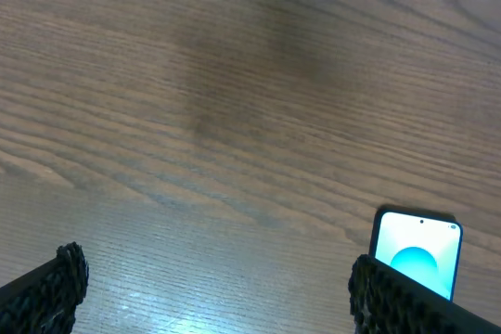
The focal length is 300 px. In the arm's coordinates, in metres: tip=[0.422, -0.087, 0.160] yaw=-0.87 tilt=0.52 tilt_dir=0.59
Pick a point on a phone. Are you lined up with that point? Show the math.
Phone: at (417, 236)
Going straight down, the gripper lands at: (204, 216)
Error right in the image ≈ 0.186 m
Error up in the image ≈ -0.015 m
Image right, in the arm's axes = (cos(yaw), sin(yaw)) = (cos(-0.87), sin(-0.87)) = (0.645, -0.764)
Image up, in the arm's axes = (-sin(yaw), cos(yaw)) = (0.764, 0.645)
Move = error right × image right + error up × image up = 0.186 × (0.645, -0.764) + (-0.015) × (0.764, 0.645) = (0.109, -0.152) m
Target = tip + move = (0.422, -0.087) + (0.109, -0.152) = (0.531, -0.239) m
Distance to move = √(0.109² + (-0.152)²) = 0.187 m
Lined up (within 0.02 m)? 0.187 ≥ 0.02, so no
